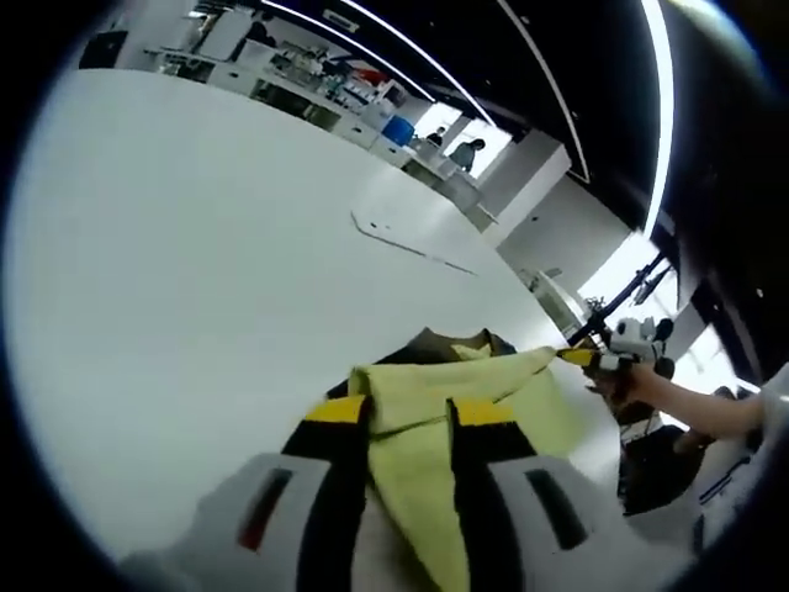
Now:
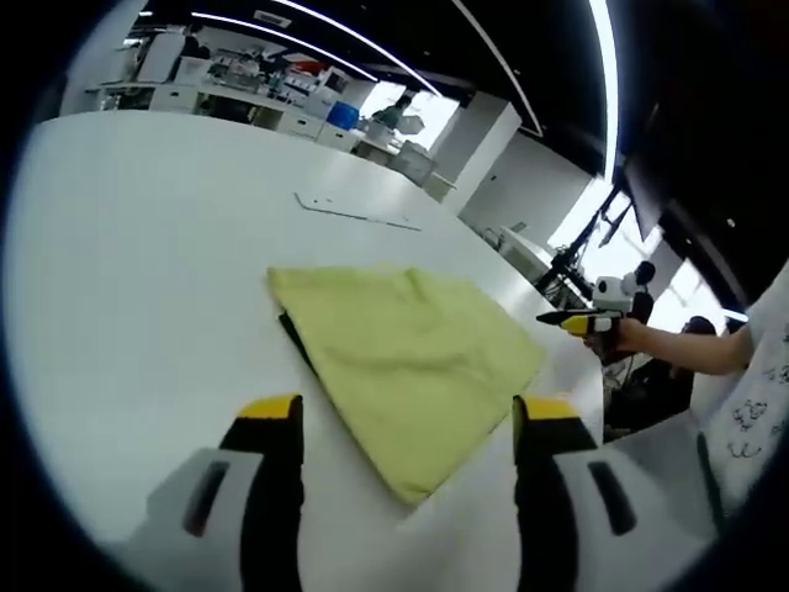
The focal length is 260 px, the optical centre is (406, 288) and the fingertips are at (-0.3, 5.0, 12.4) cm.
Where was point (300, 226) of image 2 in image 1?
[350, 248]
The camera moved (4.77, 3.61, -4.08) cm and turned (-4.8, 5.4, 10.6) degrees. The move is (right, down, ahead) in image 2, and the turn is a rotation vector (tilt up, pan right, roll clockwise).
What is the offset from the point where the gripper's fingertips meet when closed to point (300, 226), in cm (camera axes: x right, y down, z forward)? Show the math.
Same point in image 1: (350, 248)
Lens distortion: too large to triangulate
Depth ~ 31.5 cm
Right of the camera ~ -13.9 cm
Down from the camera ~ -8.2 cm
From the fingertips = (right, down, depth) - fingertips = (-13.9, -8.2, 31.5) - (-0.3, 5.0, 12.4) = (-13.6, -13.2, 19.1) cm
Between the fingers? no
